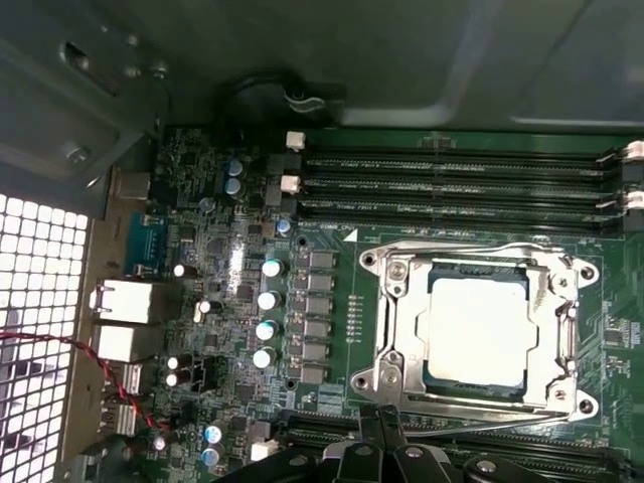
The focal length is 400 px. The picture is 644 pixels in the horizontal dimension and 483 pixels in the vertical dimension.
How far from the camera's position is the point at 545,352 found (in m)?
0.164

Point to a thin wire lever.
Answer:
(507, 247)

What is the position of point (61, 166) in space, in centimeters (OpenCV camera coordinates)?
(-8.9, -2.7, 13.5)

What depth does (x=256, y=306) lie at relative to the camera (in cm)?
18.9

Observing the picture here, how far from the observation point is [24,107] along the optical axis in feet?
0.365

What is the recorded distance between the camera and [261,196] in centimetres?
19.5

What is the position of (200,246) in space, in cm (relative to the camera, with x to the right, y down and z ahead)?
(-6.0, 0.0, 19.7)

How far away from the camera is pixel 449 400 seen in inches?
6.66

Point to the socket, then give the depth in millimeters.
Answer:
[407,332], 173 millimeters

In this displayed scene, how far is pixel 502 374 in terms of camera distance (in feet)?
0.539

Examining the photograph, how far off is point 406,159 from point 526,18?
0.079m

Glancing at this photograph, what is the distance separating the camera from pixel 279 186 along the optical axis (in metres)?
0.188

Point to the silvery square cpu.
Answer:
(478, 332)

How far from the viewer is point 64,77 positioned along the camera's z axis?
0.117m

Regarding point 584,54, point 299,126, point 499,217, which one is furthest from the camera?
point 299,126

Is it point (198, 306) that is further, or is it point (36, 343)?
point (198, 306)

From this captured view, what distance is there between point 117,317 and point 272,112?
11.4 centimetres

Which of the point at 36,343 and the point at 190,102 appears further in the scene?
the point at 190,102

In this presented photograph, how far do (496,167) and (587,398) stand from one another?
0.345 feet

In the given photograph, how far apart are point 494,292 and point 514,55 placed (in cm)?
9.1

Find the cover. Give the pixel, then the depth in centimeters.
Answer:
(556, 324), 16.6 centimeters
